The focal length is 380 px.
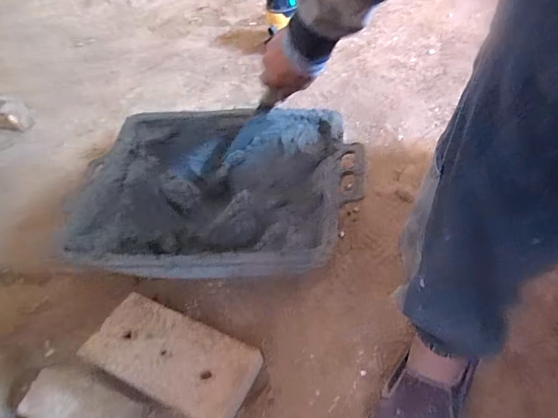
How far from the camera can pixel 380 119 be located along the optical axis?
2.839 ft

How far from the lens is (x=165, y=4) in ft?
5.173

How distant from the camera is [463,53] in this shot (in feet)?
3.393

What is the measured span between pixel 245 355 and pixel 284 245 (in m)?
0.159

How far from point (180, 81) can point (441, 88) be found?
72.9cm

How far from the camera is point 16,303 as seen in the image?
0.711 meters

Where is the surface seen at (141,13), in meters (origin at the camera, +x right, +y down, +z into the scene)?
(-0.509, -0.744, 1.537)

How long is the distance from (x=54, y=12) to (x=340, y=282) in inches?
66.66

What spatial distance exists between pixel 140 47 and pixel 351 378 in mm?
1261

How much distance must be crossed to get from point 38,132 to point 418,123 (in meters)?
0.960

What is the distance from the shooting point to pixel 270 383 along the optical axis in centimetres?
53.0

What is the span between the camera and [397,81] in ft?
3.199

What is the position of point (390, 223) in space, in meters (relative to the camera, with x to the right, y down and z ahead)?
(0.206, 0.026, 0.669)

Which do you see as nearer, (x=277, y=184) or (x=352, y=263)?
(x=352, y=263)

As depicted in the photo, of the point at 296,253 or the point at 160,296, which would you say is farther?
the point at 160,296

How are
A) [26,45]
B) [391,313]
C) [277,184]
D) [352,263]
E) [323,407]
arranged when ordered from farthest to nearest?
1. [26,45]
2. [277,184]
3. [352,263]
4. [391,313]
5. [323,407]

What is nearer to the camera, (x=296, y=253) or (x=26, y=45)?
(x=296, y=253)

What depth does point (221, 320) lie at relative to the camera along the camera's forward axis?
60.8 centimetres

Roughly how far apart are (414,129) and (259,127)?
14.11 inches

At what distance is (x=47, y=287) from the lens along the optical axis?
701mm

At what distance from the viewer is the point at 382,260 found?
2.050 ft

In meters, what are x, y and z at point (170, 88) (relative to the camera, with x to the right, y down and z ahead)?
(-0.298, -0.339, 1.123)

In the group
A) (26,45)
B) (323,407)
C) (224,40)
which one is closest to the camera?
(323,407)
